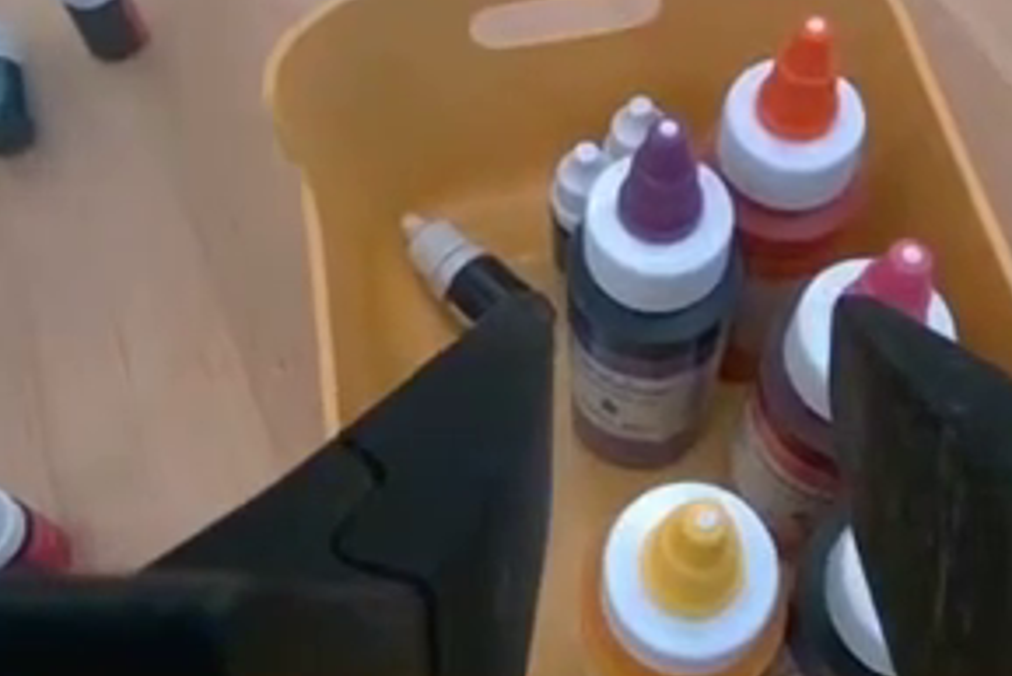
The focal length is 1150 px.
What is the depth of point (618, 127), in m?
0.283
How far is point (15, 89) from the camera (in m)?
0.326
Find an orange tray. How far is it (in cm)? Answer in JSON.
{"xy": [467, 64], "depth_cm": 27.8}
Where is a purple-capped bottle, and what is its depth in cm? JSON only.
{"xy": [656, 253], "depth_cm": 20.2}
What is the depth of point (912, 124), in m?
0.248
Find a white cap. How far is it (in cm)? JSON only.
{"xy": [688, 649], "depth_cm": 16.8}
